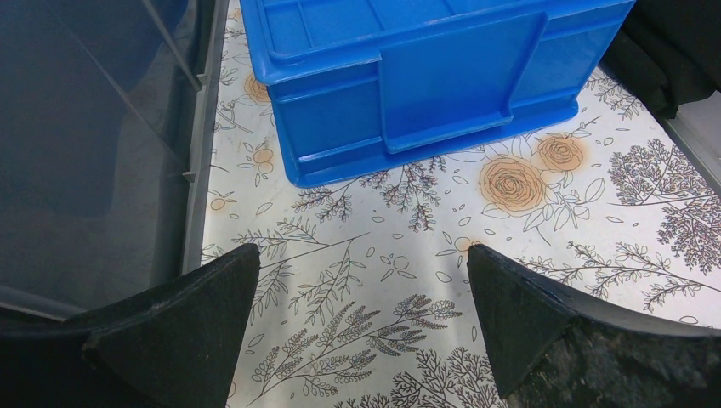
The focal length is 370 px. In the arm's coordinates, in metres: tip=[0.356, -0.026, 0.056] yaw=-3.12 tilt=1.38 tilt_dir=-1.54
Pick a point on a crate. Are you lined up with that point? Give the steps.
Crate: pixel (406, 80)
Spot straight below the gripper: (367, 290)
Gap right in the image ~ 0.022 m
Gap up in the image ~ 0.088 m
Image right, in the arm's axes = (cos(yaw), sin(yaw)) = (cos(-3.12), sin(-3.12)) = (-1.000, -0.022)
Image up, in the arm's axes = (-sin(yaw), cos(yaw)) = (0.022, -1.000)
Move = gap right * image right + gap up * image up = 0.022 * (-1.000, -0.022) + 0.088 * (0.022, -1.000) = (-0.020, -0.088) m
Target = tip + move = (0.356, -0.026) + (-0.020, -0.088) = (0.336, -0.114) m
Distance to move = sqrt((-0.020)**2 + (-0.088)**2) = 0.090 m
Lined up (within 0.02 m)? 0.090 >= 0.02, so no
